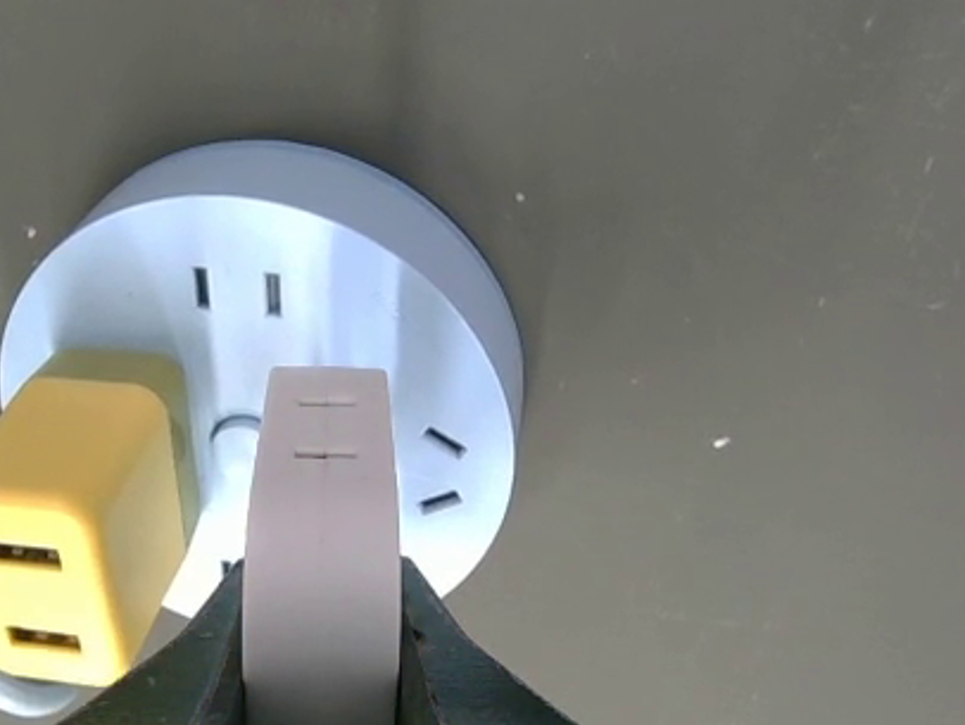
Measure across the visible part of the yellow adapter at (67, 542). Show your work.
Physical size ≈ 5.8 cm
Edges: (67, 352), (67, 681)
Size in pixels = 681 − 352 = 329 px
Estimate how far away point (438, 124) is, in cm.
16.4
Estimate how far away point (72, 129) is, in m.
0.178
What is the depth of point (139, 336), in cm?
16.7
